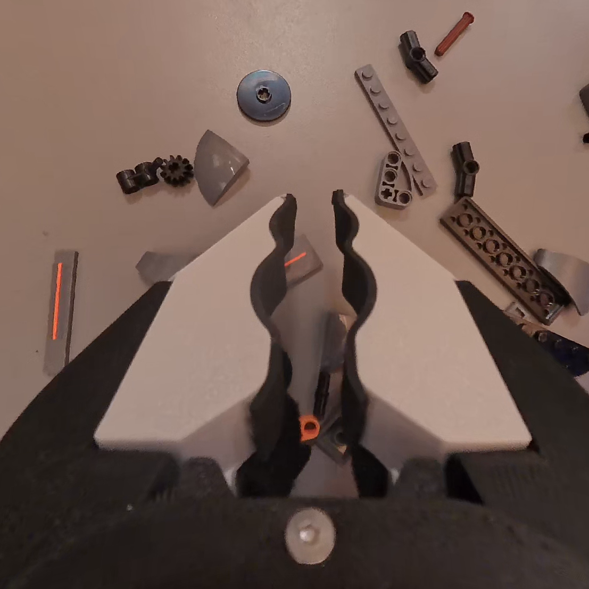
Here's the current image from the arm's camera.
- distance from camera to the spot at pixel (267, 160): 18.3 cm.
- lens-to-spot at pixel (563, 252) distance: 18.5 cm.
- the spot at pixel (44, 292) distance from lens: 18.2 cm.
